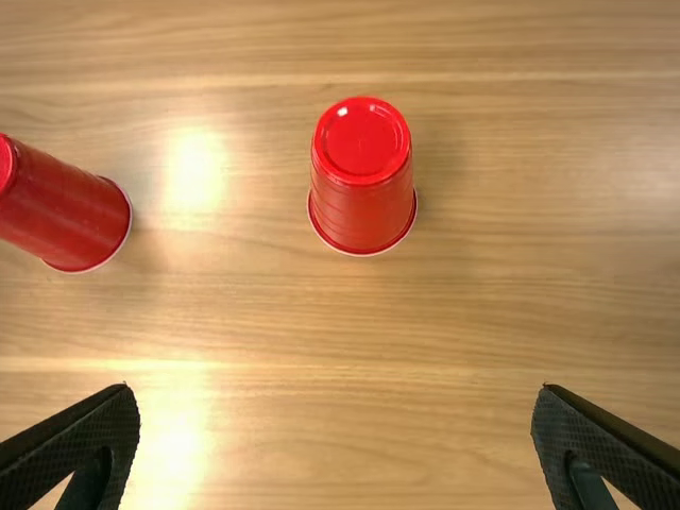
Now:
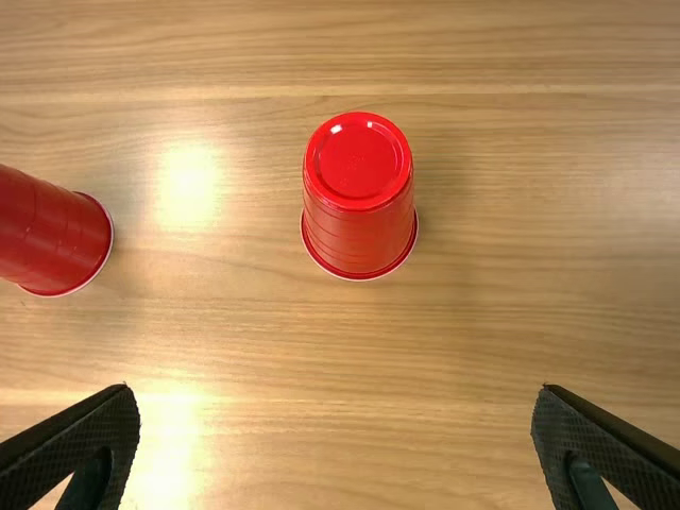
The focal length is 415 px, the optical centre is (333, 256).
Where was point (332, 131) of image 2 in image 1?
[338, 113]
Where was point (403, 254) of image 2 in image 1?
[403, 231]
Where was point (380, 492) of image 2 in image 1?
[383, 448]
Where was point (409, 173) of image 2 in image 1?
[408, 153]
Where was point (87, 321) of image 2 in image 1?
[109, 295]
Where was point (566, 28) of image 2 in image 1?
[558, 18]
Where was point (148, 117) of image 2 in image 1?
[162, 105]
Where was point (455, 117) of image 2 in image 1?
[452, 103]
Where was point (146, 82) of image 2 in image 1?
[159, 71]
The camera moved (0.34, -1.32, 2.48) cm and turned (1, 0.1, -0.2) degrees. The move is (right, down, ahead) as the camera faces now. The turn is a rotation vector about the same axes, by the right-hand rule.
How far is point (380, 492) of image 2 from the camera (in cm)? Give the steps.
Match in image 1: (383, 448)
Lens distortion: small
Without the rotation = (383, 448) rotated by (-1, -0.1, 0.2) degrees = (382, 457)
Shift in y = 457 - 492 = -35 px
Pixels from centre = 457 - 256 = 201 px
Depth = (focal length * move down - pixels from centre * move ahead) / shift = (415 * (-1.32) - 201 * 2.48) / (-35) = (-547.8 - 498.48) / (-35) = -1046.28 / (-35) = 29.9 cm
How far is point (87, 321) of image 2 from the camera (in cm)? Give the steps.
Match in image 1: (109, 295)
Lens distortion: small
Without the rotation = (109, 295) rotated by (-1, -0.1, 0.2) degrees = (108, 302)
Shift in x = 108 - 87 = 21 px
Pixels from centre = 108 - 333 = -225 px
Depth = (focal length * move right - pixels from centre * move ahead) / shift = (415 * 0.34 - (-225) * 2.48) / 21 = (141.1 - (-558)) / 21 = 699.1 / 21 = 33.3 cm
